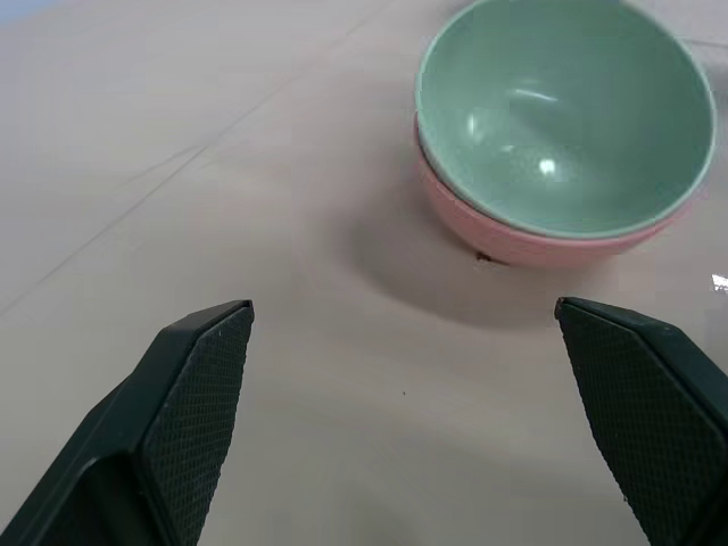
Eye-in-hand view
I need the depth offset of the spot at pixel <81, 281> relative to the spot at pixel <424, 68>, please. Tell me briefly.
=> Looks like 0.034m.
what depth is the salmon-pink bowl near <536, 241> at
Tell me briefly.
=> About 0.187m from the camera.
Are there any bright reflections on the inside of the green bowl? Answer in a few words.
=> Yes, a few bright reflections.
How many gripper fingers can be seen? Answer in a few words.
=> Two gripper fingers.
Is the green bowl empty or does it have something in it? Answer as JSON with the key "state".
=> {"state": "empty"}
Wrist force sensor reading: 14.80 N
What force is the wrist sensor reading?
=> The wrist force sensor reads 14.80 N.
